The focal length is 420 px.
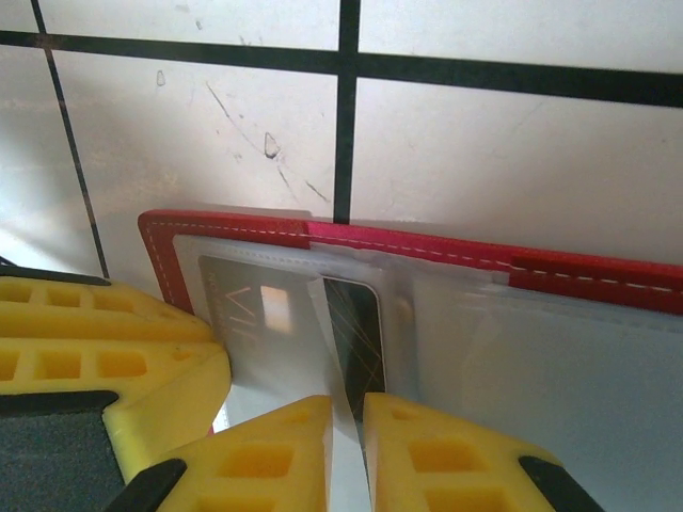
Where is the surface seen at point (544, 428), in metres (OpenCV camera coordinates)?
(0.039, 0.032, 0.080)

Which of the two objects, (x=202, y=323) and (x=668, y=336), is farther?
(x=202, y=323)

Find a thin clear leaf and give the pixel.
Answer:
(333, 369)

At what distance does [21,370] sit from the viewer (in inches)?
3.19

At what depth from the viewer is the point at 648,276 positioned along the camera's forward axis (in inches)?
2.37

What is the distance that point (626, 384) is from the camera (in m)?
0.068

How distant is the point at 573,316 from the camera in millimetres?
68

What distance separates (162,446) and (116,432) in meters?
0.014

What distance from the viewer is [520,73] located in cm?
6.0

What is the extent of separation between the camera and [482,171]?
0.225 feet

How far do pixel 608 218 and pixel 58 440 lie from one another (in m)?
0.099

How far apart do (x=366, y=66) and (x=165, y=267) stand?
0.083 meters

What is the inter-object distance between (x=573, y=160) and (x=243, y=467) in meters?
0.072

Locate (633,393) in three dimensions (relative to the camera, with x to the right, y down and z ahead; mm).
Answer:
(48, 22, 68)

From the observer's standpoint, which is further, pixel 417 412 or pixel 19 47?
pixel 19 47

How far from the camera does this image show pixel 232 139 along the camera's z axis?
3.74 inches

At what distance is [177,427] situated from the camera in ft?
0.315

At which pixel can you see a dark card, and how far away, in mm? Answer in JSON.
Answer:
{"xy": [362, 320], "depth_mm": 91}
